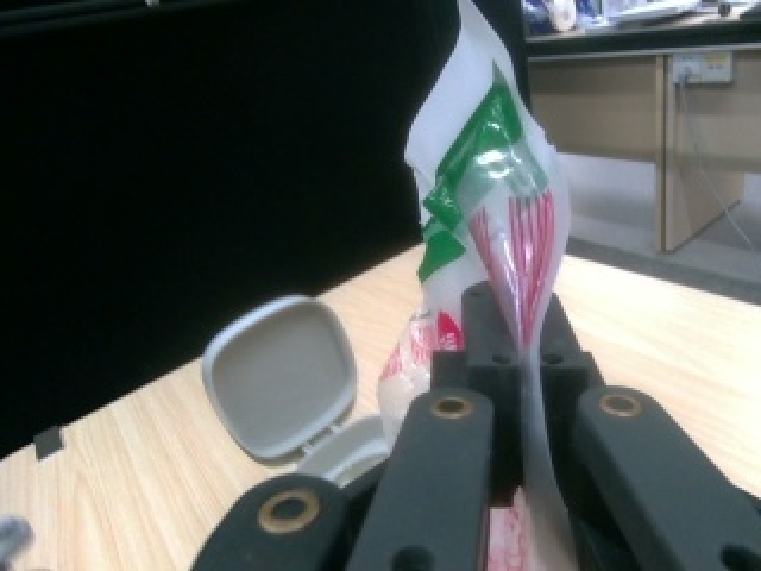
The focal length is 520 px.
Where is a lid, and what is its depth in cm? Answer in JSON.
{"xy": [279, 360], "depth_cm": 26.4}
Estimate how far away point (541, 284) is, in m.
0.092
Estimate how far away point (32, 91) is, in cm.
63.6
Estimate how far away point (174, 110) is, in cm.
72.7
